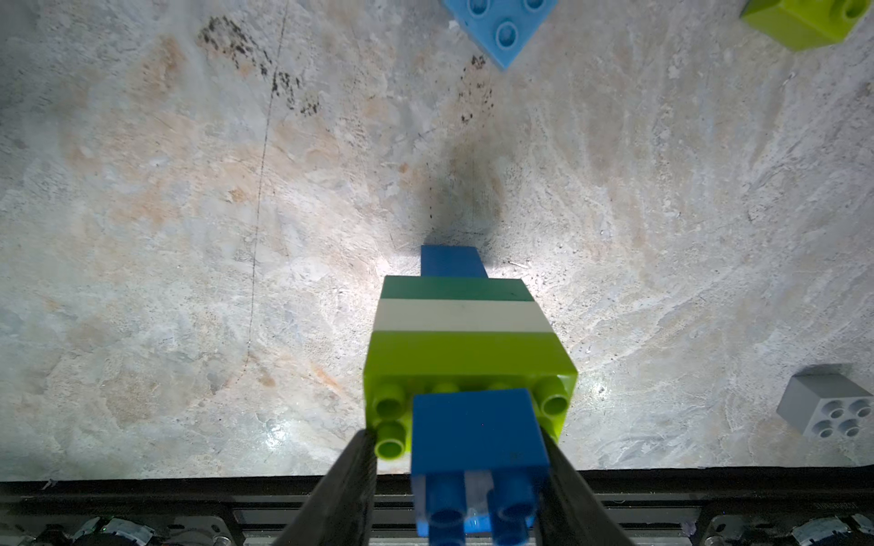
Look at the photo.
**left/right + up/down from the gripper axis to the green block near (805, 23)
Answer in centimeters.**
14.1 centimeters to the right and 11.5 centimeters up.

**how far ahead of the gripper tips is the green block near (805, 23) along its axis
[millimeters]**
86 millimeters.

